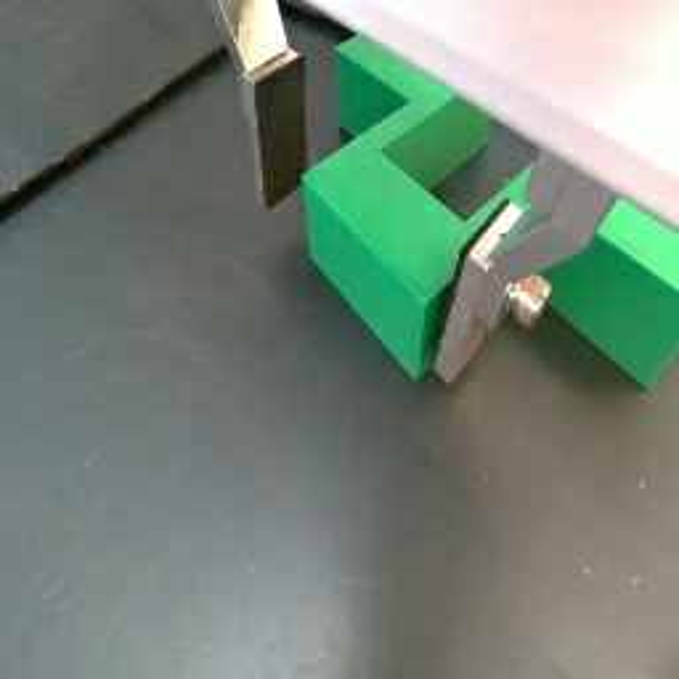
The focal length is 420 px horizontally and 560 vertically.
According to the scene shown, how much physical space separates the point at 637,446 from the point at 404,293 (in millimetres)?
79

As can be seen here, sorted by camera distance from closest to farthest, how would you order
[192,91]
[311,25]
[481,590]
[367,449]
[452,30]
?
[452,30], [481,590], [367,449], [192,91], [311,25]

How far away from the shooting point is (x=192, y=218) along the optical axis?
189 mm

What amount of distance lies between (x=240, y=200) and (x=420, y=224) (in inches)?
3.66

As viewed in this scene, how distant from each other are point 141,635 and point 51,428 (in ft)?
0.219

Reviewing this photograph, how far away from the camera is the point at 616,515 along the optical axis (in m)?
0.116

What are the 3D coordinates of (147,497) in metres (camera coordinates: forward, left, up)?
(0.128, 0.057, -0.036)

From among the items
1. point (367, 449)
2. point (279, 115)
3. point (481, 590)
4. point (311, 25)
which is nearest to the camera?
point (481, 590)

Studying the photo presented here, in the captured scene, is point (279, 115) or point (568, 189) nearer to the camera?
point (568, 189)

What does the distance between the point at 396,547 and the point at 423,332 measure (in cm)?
4.7

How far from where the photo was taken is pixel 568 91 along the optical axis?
0.204ft

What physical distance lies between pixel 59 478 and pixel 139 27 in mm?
188

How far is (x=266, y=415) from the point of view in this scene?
5.47 inches

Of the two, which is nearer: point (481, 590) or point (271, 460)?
point (481, 590)

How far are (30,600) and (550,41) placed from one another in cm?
15.7

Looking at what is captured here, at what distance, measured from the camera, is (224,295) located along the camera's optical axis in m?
0.165

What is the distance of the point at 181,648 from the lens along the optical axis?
0.108 metres

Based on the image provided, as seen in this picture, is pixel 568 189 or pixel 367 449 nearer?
pixel 568 189

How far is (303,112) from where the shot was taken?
164 mm

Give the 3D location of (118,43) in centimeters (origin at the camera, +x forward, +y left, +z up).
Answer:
(22.0, 11.4, 12.0)

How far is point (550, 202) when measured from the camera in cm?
9.2

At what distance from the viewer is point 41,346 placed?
0.160 m

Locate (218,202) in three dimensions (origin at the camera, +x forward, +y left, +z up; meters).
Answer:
(0.193, 0.052, 0.049)
